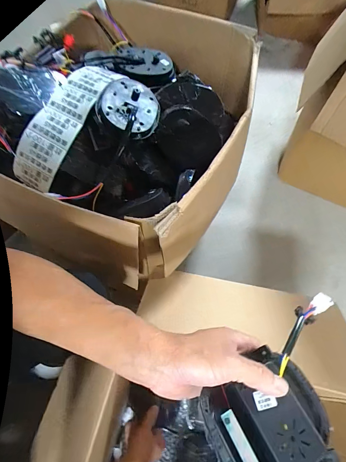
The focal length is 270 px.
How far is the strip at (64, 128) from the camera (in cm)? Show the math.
Opposite edges: (100, 67), (23, 183)
Real size ≈ 28.5 cm
Size in the image = √((100 - 23)² + (183 - 67)²) = 139 px
Depth = focal length · real size / size in the image = 270 · 28.5 / 139 = 55.4 cm
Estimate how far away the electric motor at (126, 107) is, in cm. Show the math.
Opposite edges: (101, 93), (159, 121)
Real size ≈ 12.9 cm
Size in the image = √((159 - 101)² + (121 - 93)²) = 64 px
Depth = focal length · real size / size in the image = 270 · 12.9 / 64 = 54.4 cm
